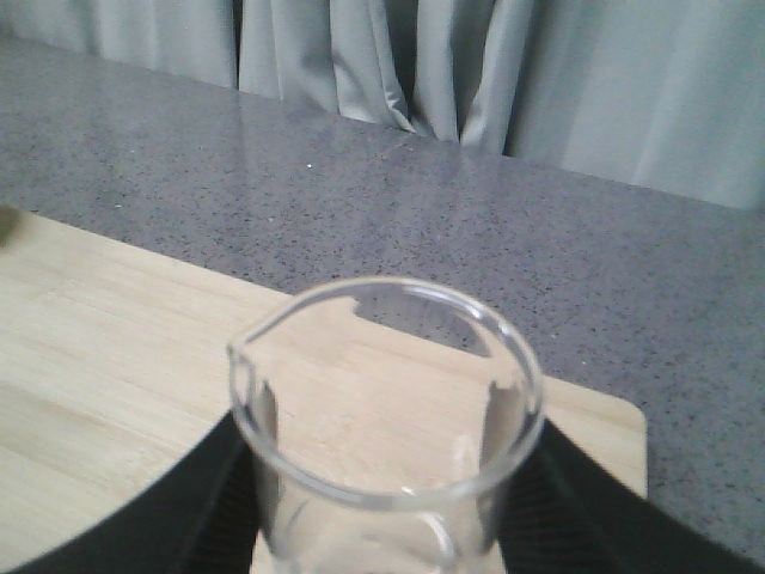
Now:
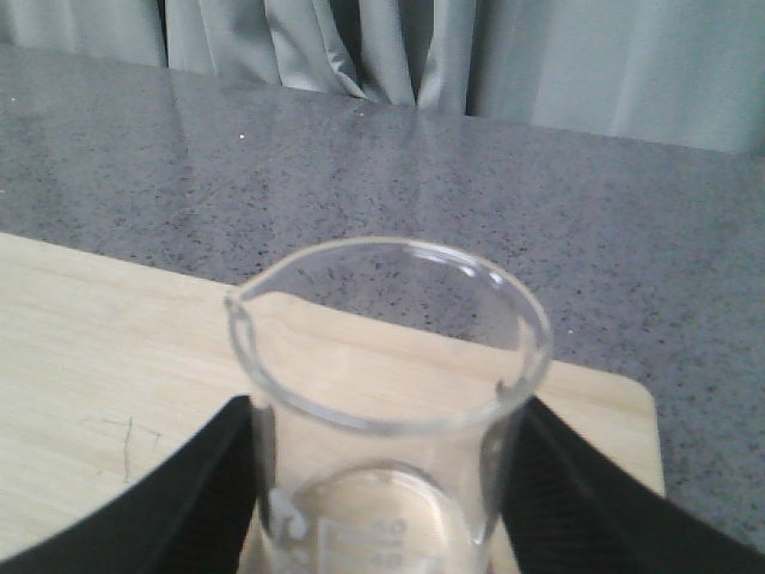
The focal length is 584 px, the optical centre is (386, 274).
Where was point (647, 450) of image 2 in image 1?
[634, 458]
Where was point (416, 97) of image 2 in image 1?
[460, 135]
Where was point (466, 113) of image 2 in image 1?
[504, 152]
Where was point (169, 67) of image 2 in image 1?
[239, 89]
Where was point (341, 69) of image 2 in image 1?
[395, 106]
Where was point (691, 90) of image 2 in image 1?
[708, 151]
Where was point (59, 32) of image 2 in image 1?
[141, 49]
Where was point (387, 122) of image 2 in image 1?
[434, 158]
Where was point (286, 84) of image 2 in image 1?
[343, 113]
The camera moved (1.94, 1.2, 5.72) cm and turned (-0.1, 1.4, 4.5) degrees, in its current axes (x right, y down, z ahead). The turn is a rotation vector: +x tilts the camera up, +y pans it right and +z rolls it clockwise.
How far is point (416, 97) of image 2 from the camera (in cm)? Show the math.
In image 1: (460, 135)
Lens distortion: small
Corrected for the turn = (460, 135) rotated by (0.1, -1.4, -4.5) degrees = (434, 129)
Parallax in y = 129 − 97 = 32 px
Pixels from centre = 129 − 274 = -145 px
Depth = (focal length × move down − pixels from centre × move ahead) ÷ parallax = (584 × 1.2 − (-145) × 5.72) ÷ 32 = (700.8 − (-829.4)) ÷ 32 = 1530.2 ÷ 32 = 47.8 cm
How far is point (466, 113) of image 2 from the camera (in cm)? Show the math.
In image 1: (504, 152)
Lens distortion: small
Corrected for the turn = (504, 152) rotated by (0.1, -1.4, -4.5) degrees = (479, 143)
Parallax in y = 143 − 113 = 30 px
Pixels from centre = 143 − 274 = -131 px
Depth = (focal length × move down − pixels from centre × move ahead) ÷ parallax = (584 × 1.2 − (-131) × 5.72) ÷ 30 = (700.8 − (-749.32)) ÷ 30 = 1450.12 ÷ 30 = 48.3 cm
